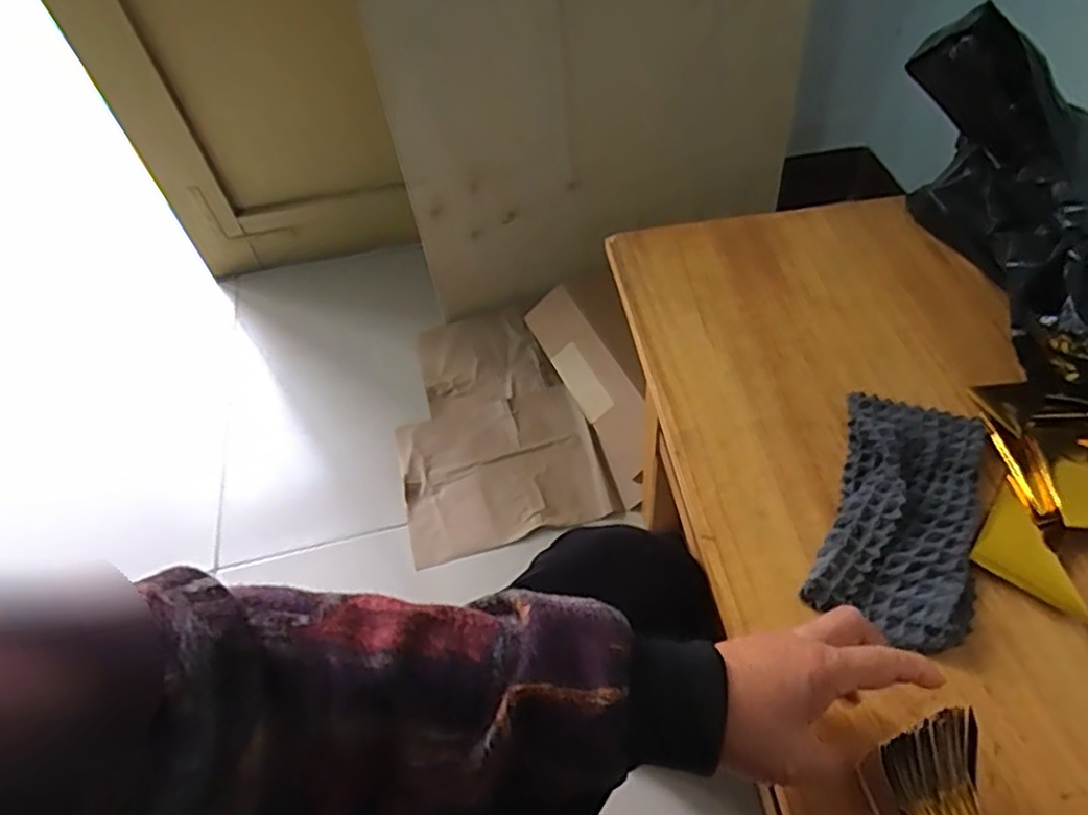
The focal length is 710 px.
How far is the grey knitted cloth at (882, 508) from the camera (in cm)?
47.9
